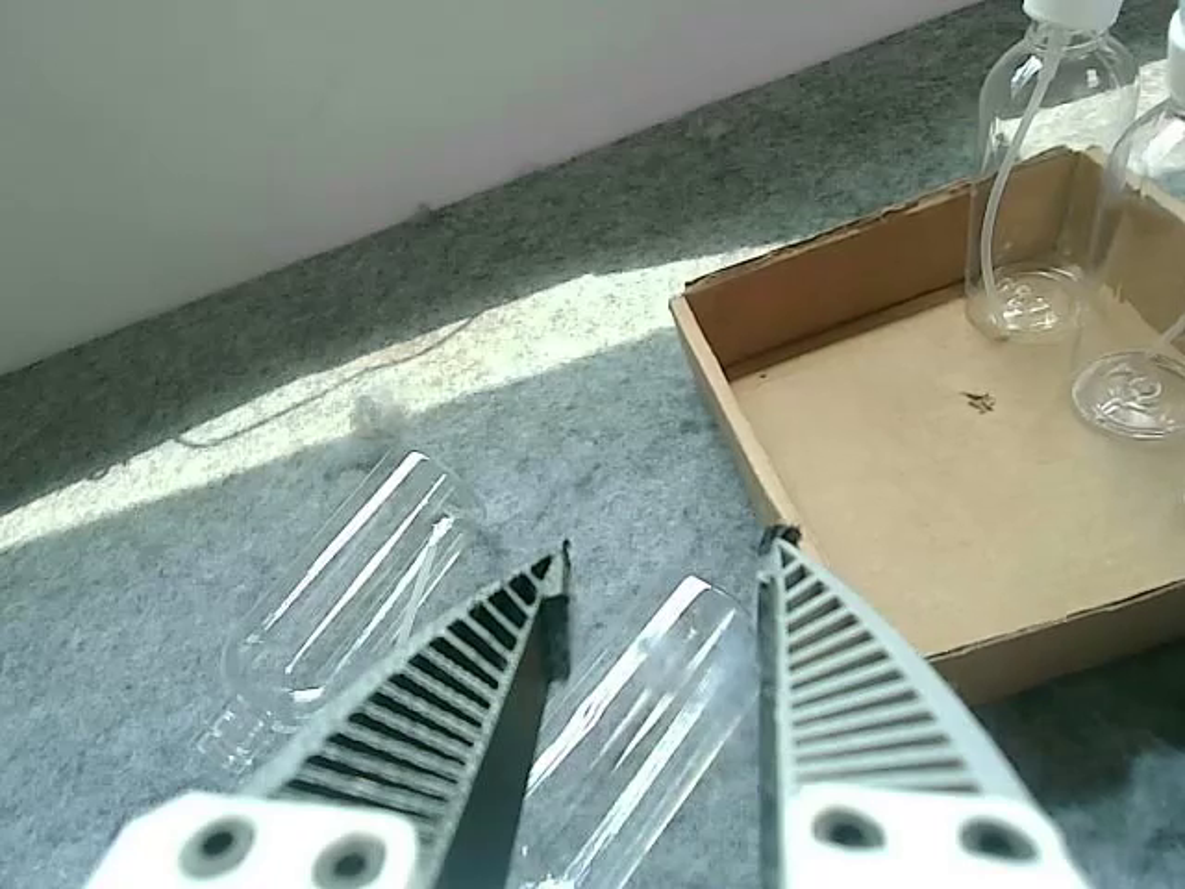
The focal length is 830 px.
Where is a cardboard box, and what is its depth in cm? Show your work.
Pixel: (1013, 536)
Edge pixels: (783, 250), (1112, 656)
Apparent size = √((1112 - 783)² + (656 - 250)²) = 523 px
Actual size ≈ 15.7 cm
Depth = focal length · actual size / apparent size = 830 · 15.7 / 523 = 24.9 cm
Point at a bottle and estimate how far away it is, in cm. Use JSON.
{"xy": [1060, 91], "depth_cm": 22.9}
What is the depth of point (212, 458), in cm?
37.1
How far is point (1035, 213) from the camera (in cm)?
26.6
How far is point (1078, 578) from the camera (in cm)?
22.8
